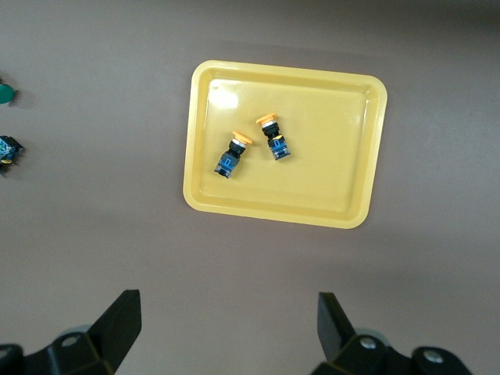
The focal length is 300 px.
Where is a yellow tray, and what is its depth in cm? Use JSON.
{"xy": [335, 141], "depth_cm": 54.8}
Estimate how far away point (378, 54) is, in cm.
52.2
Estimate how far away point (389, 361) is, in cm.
9.9
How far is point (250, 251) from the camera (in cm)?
58.8
